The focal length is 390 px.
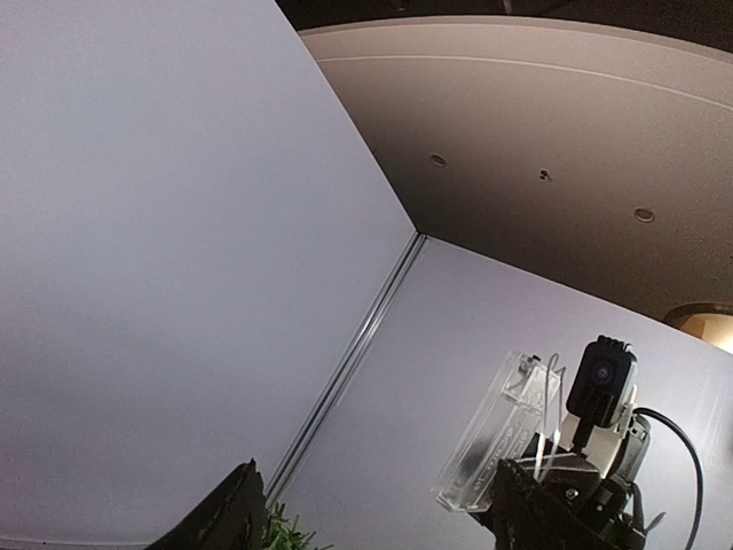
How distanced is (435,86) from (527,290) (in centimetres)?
129.5

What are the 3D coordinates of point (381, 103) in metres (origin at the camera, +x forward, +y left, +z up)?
(2.022, -0.046, 1.006)

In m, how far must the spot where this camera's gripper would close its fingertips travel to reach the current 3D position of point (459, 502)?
0.080

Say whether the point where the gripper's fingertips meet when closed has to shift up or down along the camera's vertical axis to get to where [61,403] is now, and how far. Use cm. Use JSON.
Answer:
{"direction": "down", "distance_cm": 12.0}

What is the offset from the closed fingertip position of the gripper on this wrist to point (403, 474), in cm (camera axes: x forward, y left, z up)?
(69.6, -6.6, -37.5)

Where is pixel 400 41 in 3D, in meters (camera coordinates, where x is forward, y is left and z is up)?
(1.536, -0.121, 1.102)

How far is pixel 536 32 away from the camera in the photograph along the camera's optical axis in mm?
1169

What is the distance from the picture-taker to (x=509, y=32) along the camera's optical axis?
4.043ft

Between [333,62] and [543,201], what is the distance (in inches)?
55.88

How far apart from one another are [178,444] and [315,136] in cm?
61.0

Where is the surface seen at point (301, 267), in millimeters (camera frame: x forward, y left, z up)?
(732, 138, 29)

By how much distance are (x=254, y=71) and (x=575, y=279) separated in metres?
2.712

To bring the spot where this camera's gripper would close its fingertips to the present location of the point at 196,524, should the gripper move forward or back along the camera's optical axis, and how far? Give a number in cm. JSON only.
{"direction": "back", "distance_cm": 3.1}

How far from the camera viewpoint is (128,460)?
1.712 ft

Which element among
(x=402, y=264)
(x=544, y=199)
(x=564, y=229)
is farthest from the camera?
(x=564, y=229)

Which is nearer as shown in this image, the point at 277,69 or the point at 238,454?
the point at 277,69

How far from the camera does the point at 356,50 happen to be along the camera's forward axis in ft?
5.578

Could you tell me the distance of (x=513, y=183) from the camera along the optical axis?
2074 millimetres

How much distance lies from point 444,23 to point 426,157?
975mm

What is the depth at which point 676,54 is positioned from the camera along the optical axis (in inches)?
35.09

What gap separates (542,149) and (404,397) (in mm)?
1468

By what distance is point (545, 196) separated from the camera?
2027 millimetres

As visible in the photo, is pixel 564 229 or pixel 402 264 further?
pixel 564 229

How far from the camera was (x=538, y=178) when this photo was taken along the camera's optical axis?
191.5 centimetres

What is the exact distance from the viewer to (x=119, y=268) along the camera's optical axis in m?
0.445

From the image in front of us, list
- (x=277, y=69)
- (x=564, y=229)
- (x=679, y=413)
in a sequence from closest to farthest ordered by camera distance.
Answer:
(x=277, y=69) < (x=679, y=413) < (x=564, y=229)

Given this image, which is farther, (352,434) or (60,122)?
(352,434)
